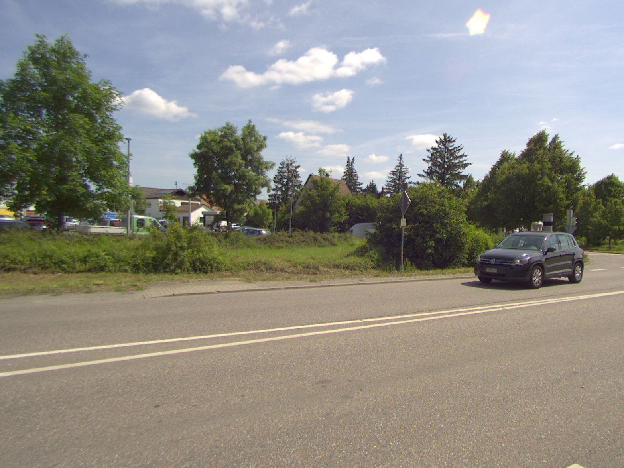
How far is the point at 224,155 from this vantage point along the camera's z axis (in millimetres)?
26556

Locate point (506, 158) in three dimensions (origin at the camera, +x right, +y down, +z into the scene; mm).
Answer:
(17157, -6346, 33417)

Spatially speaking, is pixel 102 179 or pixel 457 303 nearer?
pixel 457 303

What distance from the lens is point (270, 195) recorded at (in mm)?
73119

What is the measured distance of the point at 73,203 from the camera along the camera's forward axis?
19.6 metres

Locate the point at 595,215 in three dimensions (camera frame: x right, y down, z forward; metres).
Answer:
(51.07, -3.30, 67.32)

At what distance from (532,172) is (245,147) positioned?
22355 millimetres

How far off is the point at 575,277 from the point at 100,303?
45.3ft

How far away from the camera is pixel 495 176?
1289 inches

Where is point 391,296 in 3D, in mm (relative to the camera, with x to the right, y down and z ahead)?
(1799, 1359, 8772)

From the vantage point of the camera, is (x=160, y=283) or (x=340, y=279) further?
(x=340, y=279)

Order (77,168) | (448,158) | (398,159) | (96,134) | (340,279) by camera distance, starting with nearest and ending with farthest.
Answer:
(340,279) < (96,134) < (77,168) < (448,158) < (398,159)

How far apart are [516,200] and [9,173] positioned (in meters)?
33.6

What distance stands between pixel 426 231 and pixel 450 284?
28.9 feet

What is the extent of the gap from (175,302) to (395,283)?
6074 millimetres

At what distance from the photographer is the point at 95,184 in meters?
20.4

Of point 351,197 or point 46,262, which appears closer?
point 46,262

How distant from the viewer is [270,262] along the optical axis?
16.7 metres

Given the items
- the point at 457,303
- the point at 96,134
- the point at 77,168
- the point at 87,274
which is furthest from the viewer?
the point at 77,168

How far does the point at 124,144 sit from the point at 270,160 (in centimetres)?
898

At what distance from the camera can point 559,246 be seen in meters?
11.4

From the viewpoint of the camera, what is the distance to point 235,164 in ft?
81.6

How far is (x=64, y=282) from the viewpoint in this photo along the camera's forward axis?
10.2m
